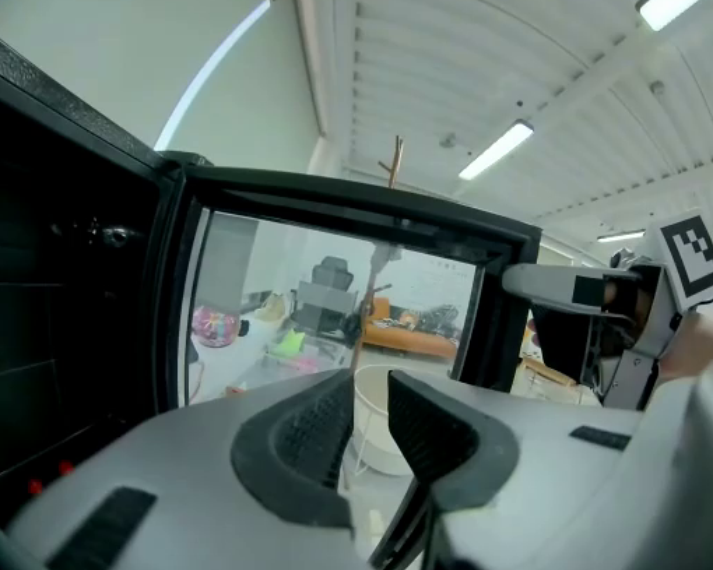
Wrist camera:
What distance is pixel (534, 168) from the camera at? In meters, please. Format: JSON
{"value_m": 2.000}
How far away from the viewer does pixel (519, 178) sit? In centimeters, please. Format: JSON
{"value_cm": 233.3}
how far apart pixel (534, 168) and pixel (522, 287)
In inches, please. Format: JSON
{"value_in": 129.8}
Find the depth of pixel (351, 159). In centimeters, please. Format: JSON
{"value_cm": 314.0}
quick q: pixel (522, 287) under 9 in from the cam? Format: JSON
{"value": true}
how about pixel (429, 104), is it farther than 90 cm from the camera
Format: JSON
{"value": true}
